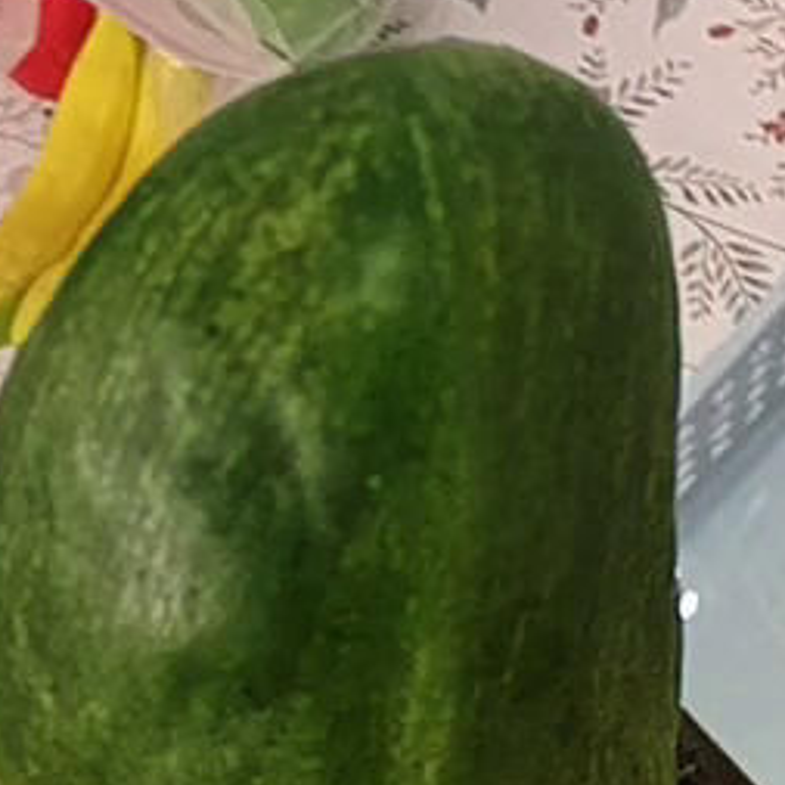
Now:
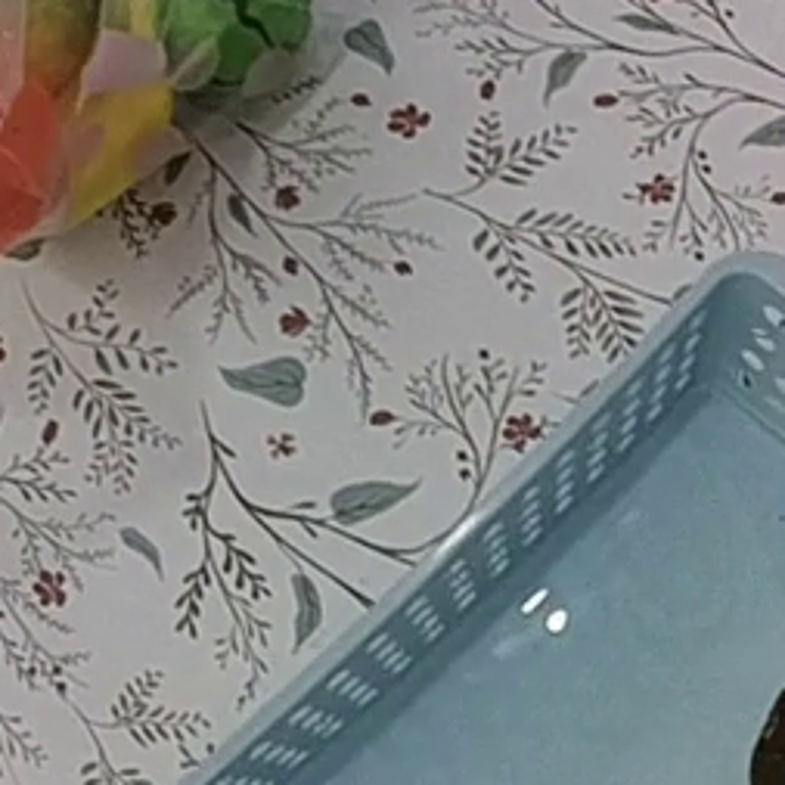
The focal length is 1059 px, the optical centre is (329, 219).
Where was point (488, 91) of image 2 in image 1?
[592, 26]
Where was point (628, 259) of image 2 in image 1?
[752, 206]
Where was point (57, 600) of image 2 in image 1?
hidden
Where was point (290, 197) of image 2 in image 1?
hidden
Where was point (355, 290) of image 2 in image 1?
hidden
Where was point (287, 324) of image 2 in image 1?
hidden
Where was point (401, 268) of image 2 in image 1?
hidden
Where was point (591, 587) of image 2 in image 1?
[716, 581]
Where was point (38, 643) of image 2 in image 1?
hidden
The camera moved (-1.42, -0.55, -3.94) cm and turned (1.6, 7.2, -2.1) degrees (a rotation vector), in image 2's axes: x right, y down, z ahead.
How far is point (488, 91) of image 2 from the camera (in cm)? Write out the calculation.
Same point in image 1: (592, 26)
Lens distortion: too large to triangulate
Depth by eye ≈ 44.3 cm
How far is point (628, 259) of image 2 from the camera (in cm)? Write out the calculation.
Same point in image 1: (752, 206)
Lens distortion: too large to triangulate
Depth by eye ≈ 39.4 cm
